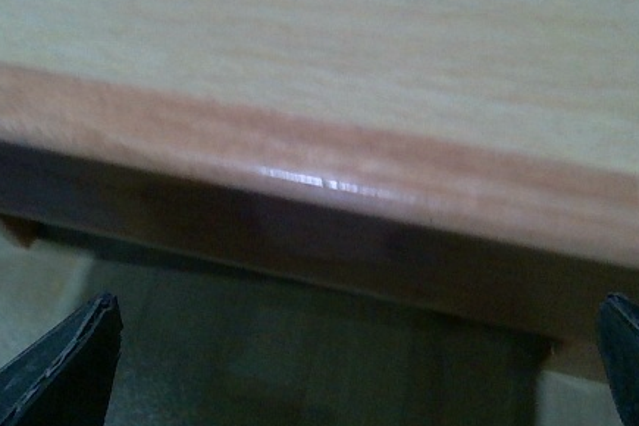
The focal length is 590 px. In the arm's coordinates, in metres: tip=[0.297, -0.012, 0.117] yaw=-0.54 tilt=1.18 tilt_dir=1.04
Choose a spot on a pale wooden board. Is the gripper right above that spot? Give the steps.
Pale wooden board: pixel (307, 15)
Spot straight below the gripper: (345, 370)
Error right in the picture ≈ -0.008 m
Error up in the picture ≈ 0.108 m
Picture right, in the arm's axes = (cos(yaw), sin(yaw)) = (cos(-0.54), sin(-0.54)) = (0.858, -0.514)
Picture up, in the arm's axes = (-sin(yaw), cos(yaw)) = (0.514, 0.858)
Move = error right × picture right + error up × picture up = -0.008 × (0.858, -0.514) + 0.108 × (0.514, 0.858) = (0.049, 0.097) m
Target = tip + move = (0.297, -0.012) + (0.049, 0.097) = (0.346, 0.085) m
Distance to move = √(0.049² + 0.097²) = 0.109 m
Lined up (within 0.02 m)? 0.109 ≥ 0.02, so no
